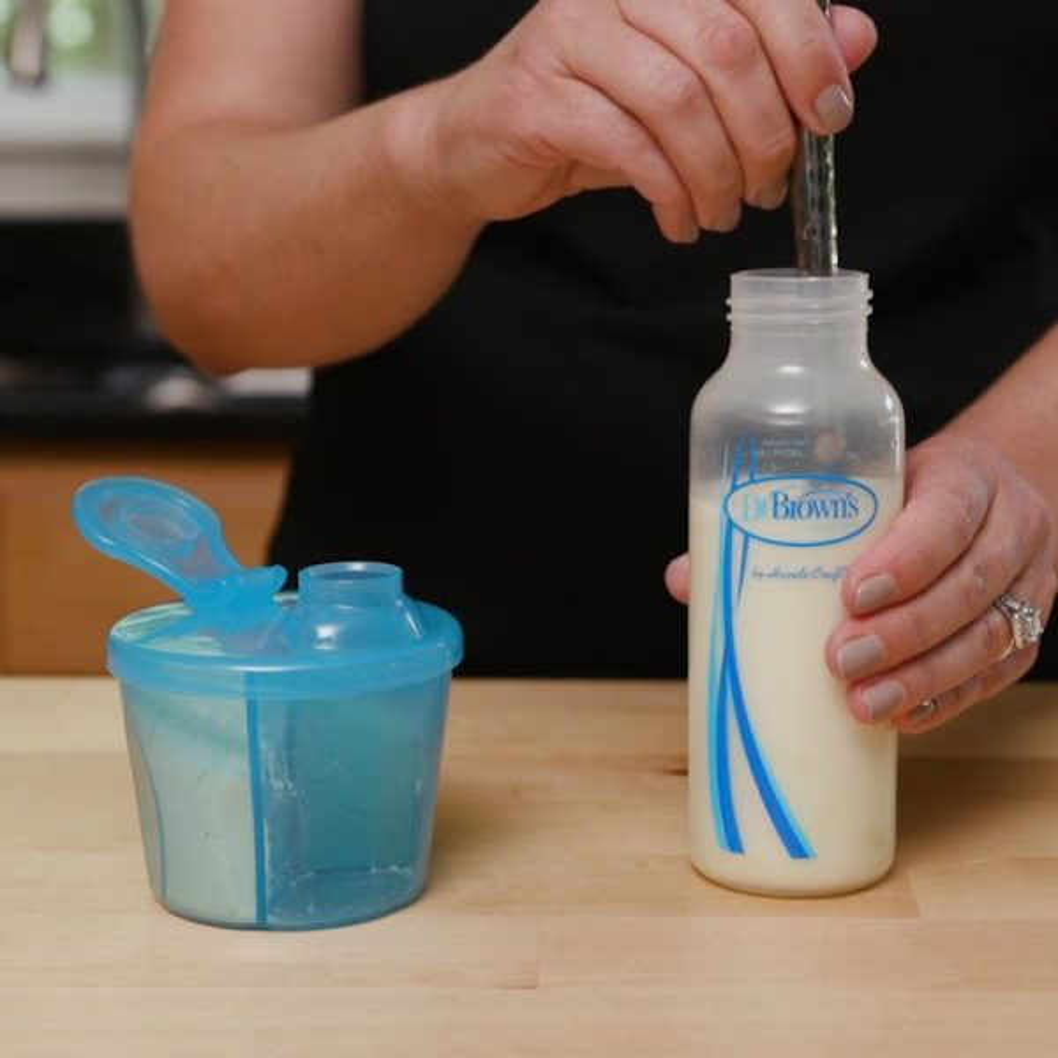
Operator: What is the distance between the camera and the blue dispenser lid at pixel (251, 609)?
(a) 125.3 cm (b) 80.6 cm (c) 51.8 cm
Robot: (b) 80.6 cm
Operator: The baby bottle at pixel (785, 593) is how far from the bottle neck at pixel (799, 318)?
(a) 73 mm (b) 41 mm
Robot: (a) 73 mm
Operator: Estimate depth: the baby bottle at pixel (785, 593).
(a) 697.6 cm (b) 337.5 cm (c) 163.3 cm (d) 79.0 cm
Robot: (d) 79.0 cm
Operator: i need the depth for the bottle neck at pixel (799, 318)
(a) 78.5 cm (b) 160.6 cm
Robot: (a) 78.5 cm
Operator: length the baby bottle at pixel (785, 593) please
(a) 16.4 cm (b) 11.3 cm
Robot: (a) 16.4 cm
